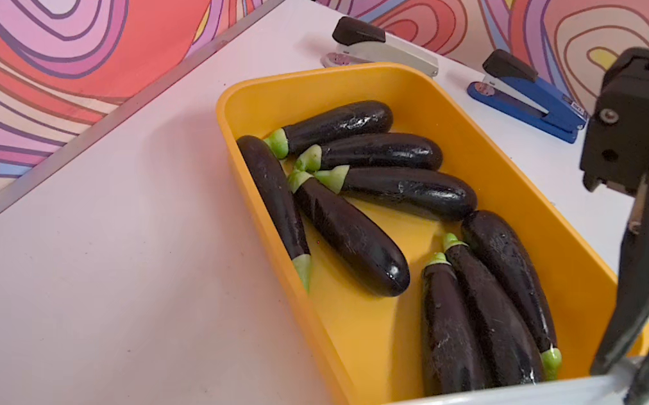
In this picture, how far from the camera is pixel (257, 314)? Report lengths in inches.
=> Depth: 13.4 inches.
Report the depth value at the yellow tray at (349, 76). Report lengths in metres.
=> Somewhere near 0.460 metres.
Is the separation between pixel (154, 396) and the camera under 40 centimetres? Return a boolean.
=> True
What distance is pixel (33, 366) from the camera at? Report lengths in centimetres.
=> Depth: 28.2 centimetres.
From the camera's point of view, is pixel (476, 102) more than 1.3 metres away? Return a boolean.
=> False
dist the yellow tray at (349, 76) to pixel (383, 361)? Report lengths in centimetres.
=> ~27.1 centimetres
